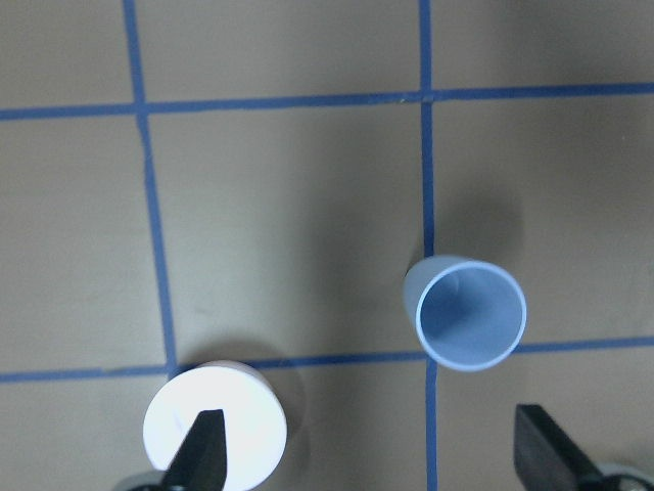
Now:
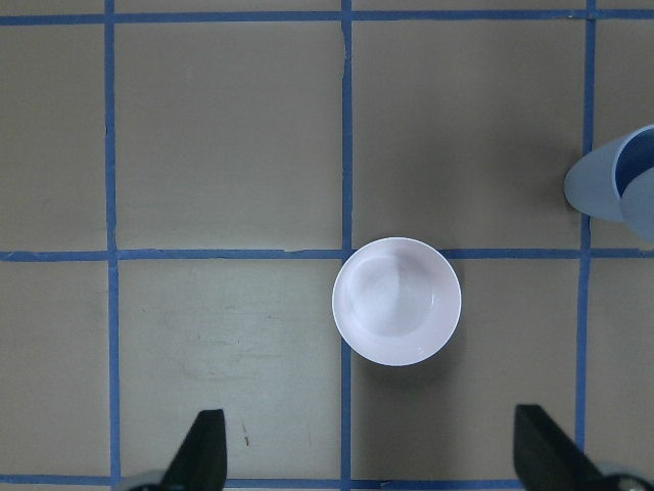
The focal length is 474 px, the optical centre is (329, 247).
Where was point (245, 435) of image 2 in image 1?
hidden
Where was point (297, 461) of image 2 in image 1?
hidden
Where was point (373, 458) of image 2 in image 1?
hidden
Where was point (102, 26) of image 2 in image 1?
out of view
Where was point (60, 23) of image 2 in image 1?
out of view
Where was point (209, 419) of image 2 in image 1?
on the gripper
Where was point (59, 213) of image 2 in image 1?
out of view
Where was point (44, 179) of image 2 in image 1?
out of view
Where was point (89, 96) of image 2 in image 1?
out of view
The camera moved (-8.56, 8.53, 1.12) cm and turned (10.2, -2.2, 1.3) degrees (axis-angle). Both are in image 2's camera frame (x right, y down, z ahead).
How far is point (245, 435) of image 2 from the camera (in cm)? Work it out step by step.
In image 1: hidden, so can't triangulate
Estimated depth ≈ 49.4 cm
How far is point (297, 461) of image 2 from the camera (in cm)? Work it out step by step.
In image 1: hidden, so can't triangulate
Estimated depth ≈ 49.3 cm
